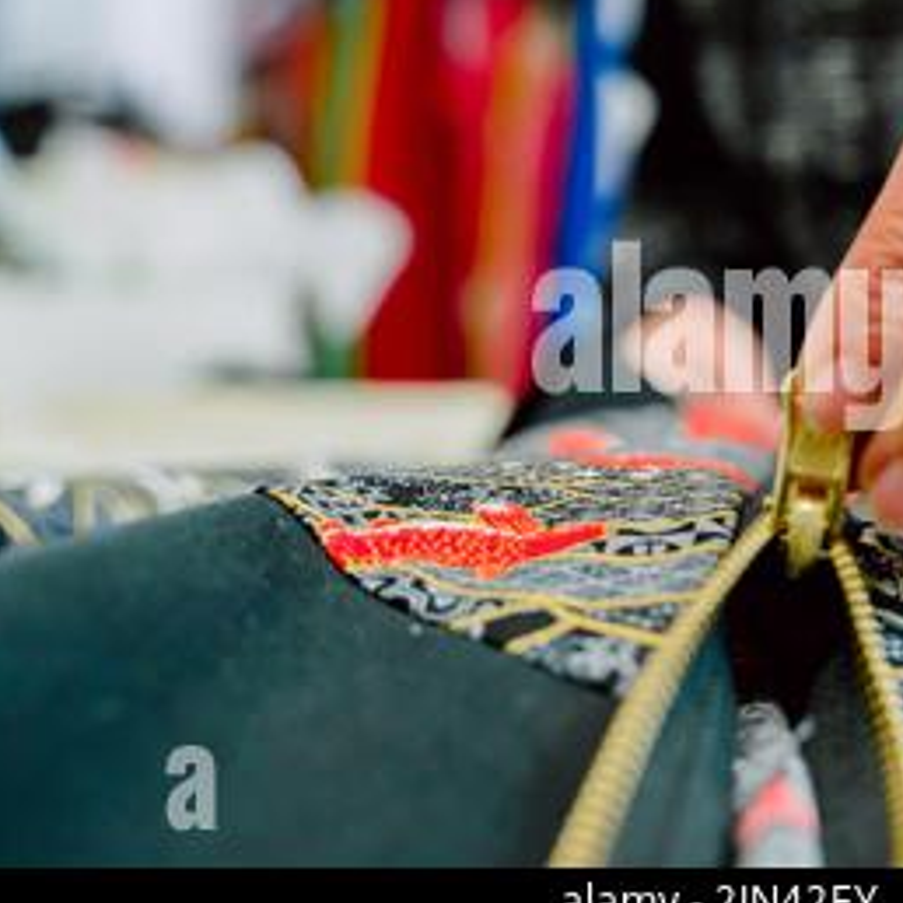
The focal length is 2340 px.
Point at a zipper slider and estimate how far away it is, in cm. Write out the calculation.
Position in the image: (810, 484)
Edge pixels: (799, 372), (810, 568)
Size in the image = √((810 − 799)² + (568 − 372)²) = 196 px
True size ≈ 3.2 cm
Depth = focal length × true size / size in the image = 2340 × 3.2 / 196 = 38.2 cm
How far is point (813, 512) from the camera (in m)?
0.382
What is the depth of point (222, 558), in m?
0.372
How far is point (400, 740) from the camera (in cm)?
34.0
